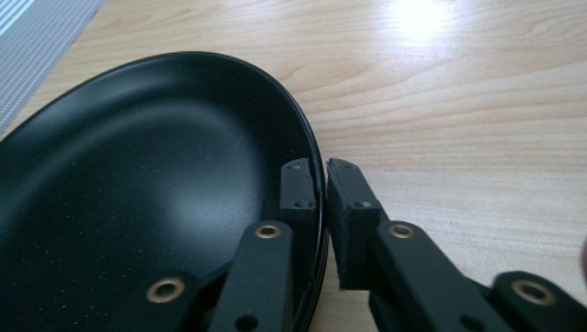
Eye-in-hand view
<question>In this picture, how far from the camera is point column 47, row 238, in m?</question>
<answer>About 0.184 m from the camera.</answer>
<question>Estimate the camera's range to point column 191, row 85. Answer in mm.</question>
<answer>About 198 mm.</answer>
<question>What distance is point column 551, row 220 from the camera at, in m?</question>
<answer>Depth: 0.132 m.</answer>
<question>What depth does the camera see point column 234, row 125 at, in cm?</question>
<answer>Estimated at 18.4 cm.</answer>
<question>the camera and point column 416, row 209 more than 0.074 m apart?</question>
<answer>Yes.</answer>
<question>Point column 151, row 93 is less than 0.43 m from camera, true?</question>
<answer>Yes.</answer>
